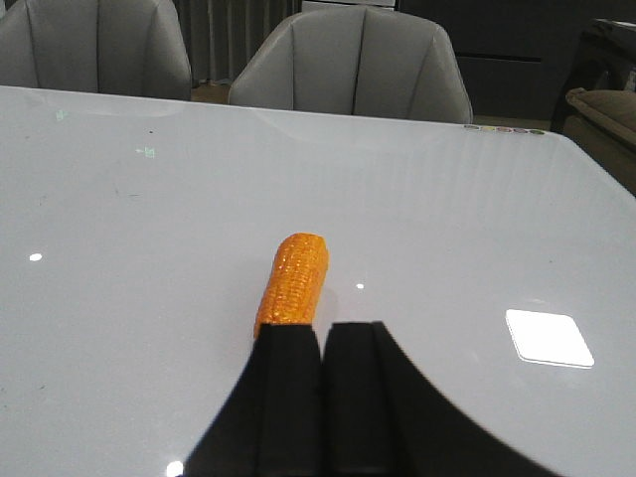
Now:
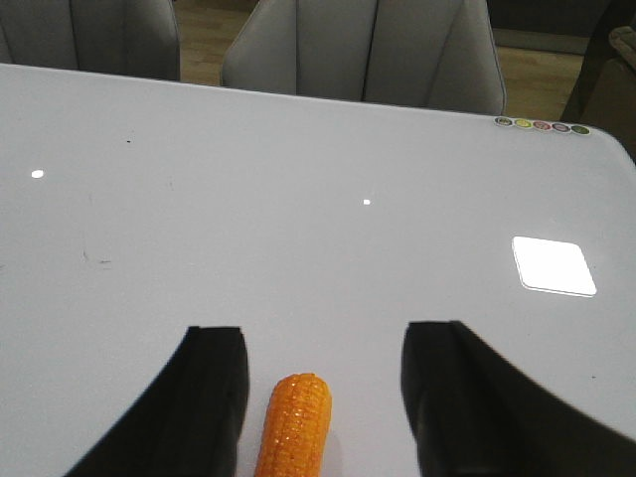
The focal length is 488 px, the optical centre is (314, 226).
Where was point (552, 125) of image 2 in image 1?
[512, 129]
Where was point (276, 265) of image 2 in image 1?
[280, 200]
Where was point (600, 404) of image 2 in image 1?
[559, 278]
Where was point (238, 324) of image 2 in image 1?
[248, 230]
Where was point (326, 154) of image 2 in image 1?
[320, 142]
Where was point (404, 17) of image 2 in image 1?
[384, 55]
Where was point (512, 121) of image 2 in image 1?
[478, 127]
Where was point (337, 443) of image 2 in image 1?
[335, 293]
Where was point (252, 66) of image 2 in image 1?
[256, 94]
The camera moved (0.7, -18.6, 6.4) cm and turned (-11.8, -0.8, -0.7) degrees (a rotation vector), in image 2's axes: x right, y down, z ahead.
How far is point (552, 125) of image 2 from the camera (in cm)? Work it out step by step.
Same point in image 1: (512, 129)
Lens distortion: small
Without the rotation = (512, 129) rotated by (11.8, 0.8, 0.7) degrees = (535, 20)
Parallax in y = 20 - 125 = -105 px
Pixels from centre = 20 - 226 = -206 px
Depth = (focal length × move down - pixels from centre × move ahead) / parallax = (488 × (-18.6) - (-206) × 6.4) / (-105) = (-9076.8 - (-1318.4)) / (-105) = -7758.4 / (-105) = 73.9 cm
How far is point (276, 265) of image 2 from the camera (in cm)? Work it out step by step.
Same point in image 1: (280, 200)
Lens distortion: small
Without the rotation = (280, 200) rotated by (11.8, 0.8, 0.7) degrees = (287, 96)
Parallax in y = 96 - 265 = -169 px
Pixels from centre = 96 - 226 = -130 px
Depth = (focal length × move down - pixels from centre × move ahead) / parallax = (488 × (-18.6) - (-130) × 6.4) / (-169) = (-9076.8 - (-832)) / (-169) = -8244.8 / (-169) = 48.8 cm
